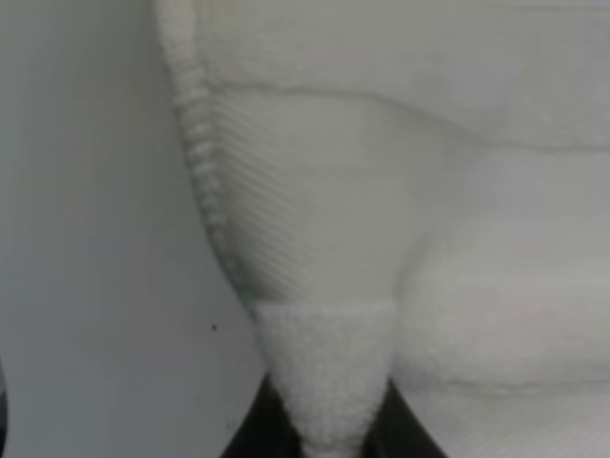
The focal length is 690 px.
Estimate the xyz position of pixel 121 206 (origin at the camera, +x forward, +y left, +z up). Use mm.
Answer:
(178, 47, 6)

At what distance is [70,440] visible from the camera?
194 millimetres

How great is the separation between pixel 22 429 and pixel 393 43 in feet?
0.478

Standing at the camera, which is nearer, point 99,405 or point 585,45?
point 585,45

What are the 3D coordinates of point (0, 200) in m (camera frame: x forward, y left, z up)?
(0.184, 0.081, 0.008)

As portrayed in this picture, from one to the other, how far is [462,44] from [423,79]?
0.011 meters

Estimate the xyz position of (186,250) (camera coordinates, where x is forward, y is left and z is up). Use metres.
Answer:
(0.177, 0.030, -0.006)

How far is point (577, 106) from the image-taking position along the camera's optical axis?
15.7 centimetres

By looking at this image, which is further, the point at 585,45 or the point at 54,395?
the point at 54,395

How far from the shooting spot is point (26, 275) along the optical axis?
187 millimetres

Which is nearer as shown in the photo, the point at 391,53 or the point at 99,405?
the point at 391,53

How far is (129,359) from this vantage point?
18.6cm

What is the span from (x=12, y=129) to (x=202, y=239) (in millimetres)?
57

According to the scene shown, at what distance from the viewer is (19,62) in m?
0.175

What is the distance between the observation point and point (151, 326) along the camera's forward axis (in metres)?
0.183

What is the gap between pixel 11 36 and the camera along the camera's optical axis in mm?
174

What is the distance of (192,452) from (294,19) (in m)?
0.116

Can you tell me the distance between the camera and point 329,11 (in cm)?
15.6

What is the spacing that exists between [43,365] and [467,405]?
0.372ft

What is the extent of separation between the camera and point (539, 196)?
162mm
